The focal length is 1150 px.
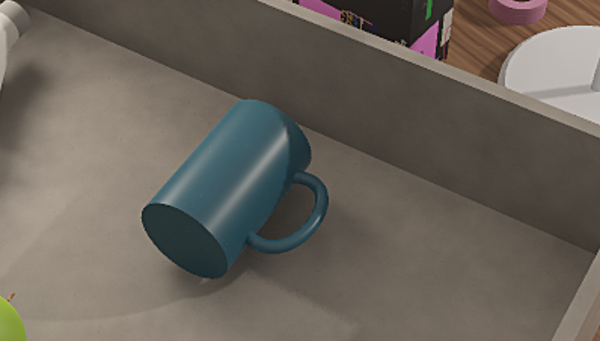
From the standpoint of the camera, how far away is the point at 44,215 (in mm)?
870

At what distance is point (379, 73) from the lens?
83.3cm

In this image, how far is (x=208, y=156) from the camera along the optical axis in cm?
81.2

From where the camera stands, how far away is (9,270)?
83.8cm

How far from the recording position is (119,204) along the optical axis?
2.875ft

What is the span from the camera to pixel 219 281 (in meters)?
0.830

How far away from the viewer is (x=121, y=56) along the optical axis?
98.0 centimetres

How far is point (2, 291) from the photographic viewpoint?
826mm

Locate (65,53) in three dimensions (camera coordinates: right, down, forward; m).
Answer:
(-0.201, -0.100, 0.983)

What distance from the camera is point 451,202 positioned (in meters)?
0.874
